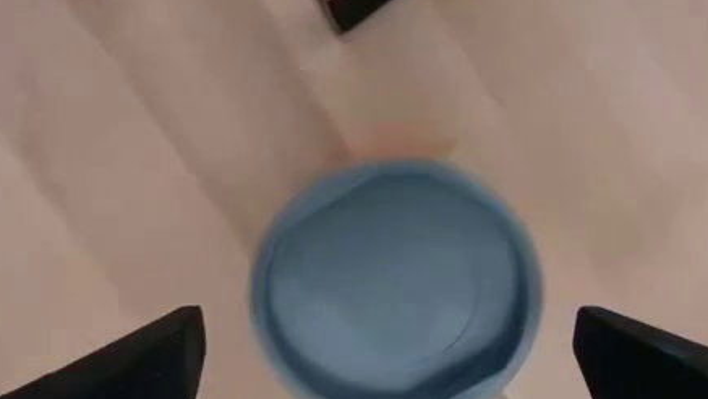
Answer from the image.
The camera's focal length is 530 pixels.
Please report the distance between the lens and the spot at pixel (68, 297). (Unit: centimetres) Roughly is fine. ~18 centimetres
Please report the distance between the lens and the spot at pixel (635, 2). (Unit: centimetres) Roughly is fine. ~16 centimetres
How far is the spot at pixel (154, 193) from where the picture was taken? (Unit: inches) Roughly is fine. ~7 inches
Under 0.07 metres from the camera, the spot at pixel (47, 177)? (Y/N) N
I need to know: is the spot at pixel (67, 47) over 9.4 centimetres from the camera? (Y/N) Y
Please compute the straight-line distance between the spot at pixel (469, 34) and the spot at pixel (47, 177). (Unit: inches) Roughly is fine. ~6 inches
